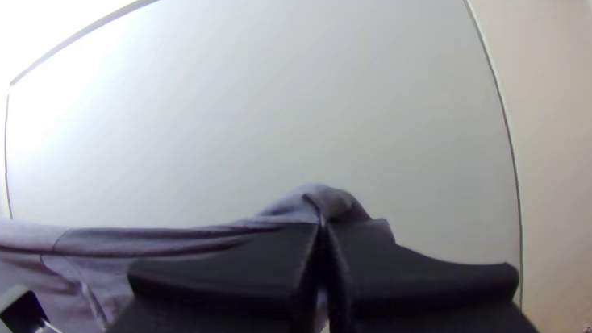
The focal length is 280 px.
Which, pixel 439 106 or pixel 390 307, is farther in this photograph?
pixel 439 106

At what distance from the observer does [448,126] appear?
253 millimetres

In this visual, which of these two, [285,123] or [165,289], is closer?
[165,289]

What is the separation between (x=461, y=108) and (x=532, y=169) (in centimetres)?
12.1

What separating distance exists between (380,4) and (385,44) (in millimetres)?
54

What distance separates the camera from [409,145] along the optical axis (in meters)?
0.26

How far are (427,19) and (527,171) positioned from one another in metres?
0.21

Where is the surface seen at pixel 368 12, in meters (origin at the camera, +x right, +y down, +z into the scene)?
(0.077, -0.170, 0.265)

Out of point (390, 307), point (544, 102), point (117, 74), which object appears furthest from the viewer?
point (117, 74)

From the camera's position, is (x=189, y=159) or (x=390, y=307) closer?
(x=390, y=307)

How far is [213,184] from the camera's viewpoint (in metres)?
0.28

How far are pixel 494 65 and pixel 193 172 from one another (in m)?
0.36

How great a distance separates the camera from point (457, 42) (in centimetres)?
25.2

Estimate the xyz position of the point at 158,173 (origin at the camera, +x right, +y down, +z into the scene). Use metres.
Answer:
(-0.155, 0.010, 0.286)

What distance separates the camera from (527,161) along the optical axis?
9.30 inches

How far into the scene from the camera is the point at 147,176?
287 millimetres

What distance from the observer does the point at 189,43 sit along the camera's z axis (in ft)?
0.94

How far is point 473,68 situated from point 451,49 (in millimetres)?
34

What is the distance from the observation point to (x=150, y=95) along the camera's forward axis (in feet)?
0.95

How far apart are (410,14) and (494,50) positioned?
0.364 ft

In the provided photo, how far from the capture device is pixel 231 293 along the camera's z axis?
0.04 m

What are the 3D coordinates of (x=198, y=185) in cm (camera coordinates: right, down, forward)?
(-10.3, 2.1, 27.9)

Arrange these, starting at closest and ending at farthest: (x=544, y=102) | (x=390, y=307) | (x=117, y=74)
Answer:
1. (x=390, y=307)
2. (x=544, y=102)
3. (x=117, y=74)
